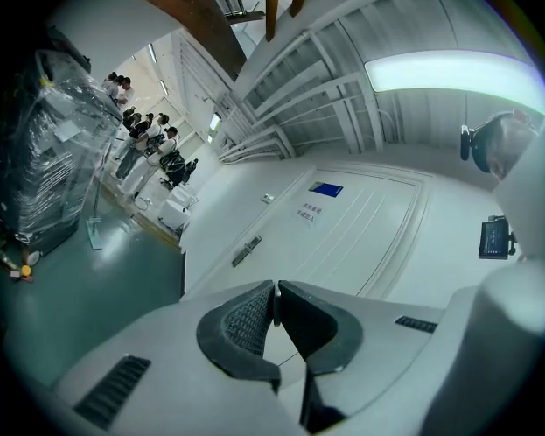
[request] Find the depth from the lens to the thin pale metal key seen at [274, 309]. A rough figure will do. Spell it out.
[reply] ten centimetres
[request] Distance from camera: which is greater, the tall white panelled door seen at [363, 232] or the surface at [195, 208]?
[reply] the surface at [195, 208]
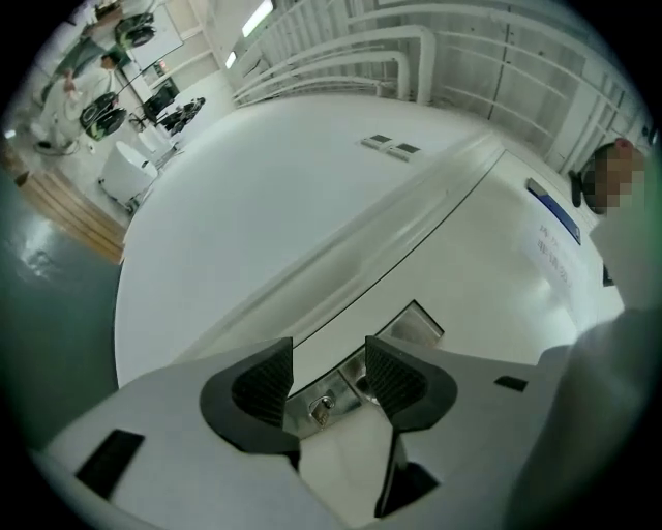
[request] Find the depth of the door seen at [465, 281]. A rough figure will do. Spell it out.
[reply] twenty-two centimetres
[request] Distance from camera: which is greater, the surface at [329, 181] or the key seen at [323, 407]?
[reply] the surface at [329, 181]
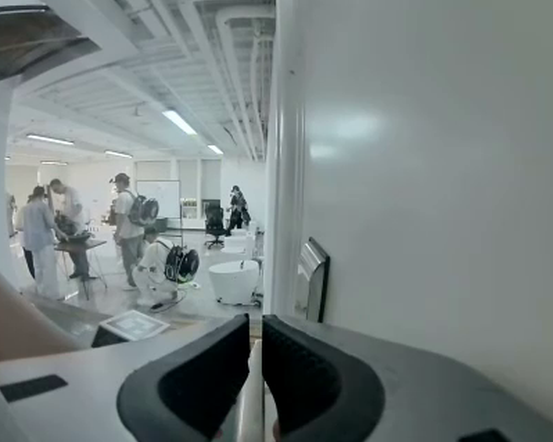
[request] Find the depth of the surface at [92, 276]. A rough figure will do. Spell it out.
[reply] two hundred seventy-eight centimetres
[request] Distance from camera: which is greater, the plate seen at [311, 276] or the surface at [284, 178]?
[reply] the surface at [284, 178]
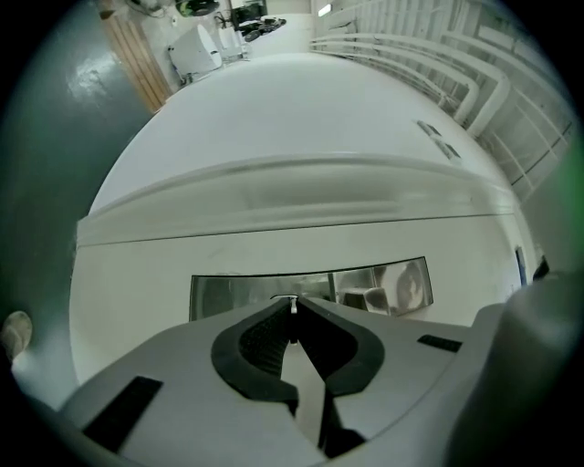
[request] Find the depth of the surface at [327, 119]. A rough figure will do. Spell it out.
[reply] twenty-five centimetres
